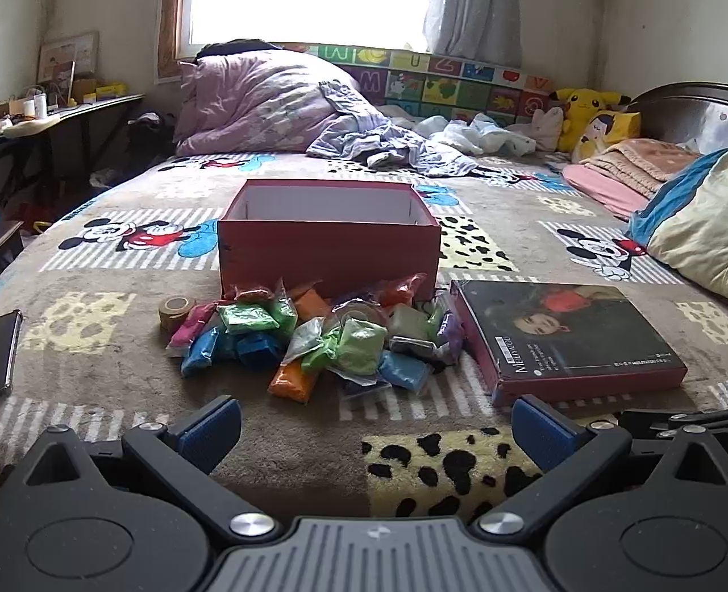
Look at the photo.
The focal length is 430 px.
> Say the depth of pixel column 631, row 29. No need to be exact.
About 1.47 metres
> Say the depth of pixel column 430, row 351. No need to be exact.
About 0.42 metres
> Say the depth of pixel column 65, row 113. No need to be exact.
About 1.12 metres
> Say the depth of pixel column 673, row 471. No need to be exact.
About 0.06 metres
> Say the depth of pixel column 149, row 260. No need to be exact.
About 0.61 metres
